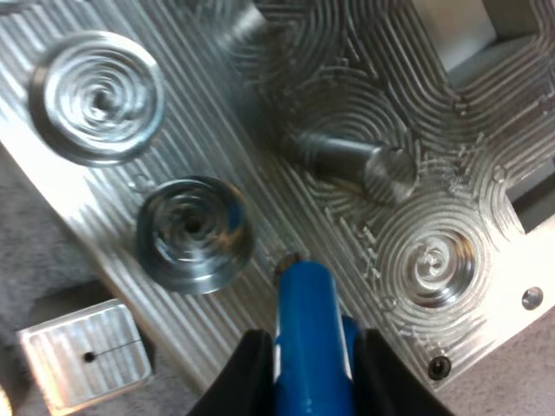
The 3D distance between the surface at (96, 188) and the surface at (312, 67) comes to 3.1in.
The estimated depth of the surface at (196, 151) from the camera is 6.6in.
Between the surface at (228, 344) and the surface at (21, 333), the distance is 3.1in.
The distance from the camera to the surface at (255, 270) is 7.1in.
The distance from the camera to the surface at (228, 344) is 7.2in.
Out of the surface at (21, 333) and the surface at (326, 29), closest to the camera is the surface at (326, 29).
